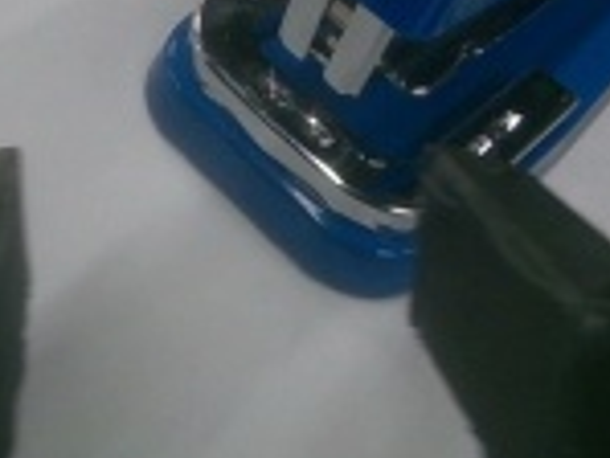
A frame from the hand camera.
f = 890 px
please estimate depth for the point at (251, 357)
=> 13.1cm.
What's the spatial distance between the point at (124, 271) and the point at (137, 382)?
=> 1.7cm.
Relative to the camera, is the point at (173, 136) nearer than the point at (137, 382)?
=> No.
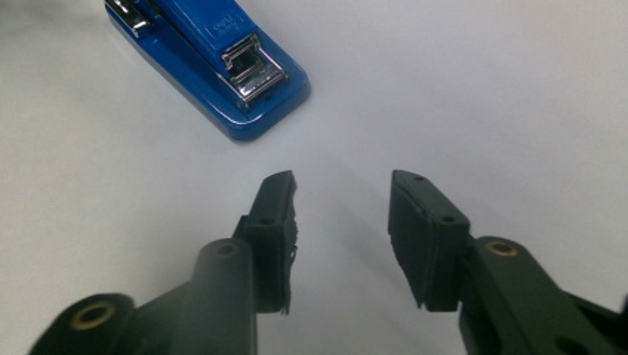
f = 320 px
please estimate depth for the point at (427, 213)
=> 7.5cm.
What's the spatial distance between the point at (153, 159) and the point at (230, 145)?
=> 3.7cm.
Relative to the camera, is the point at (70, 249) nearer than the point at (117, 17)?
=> Yes.
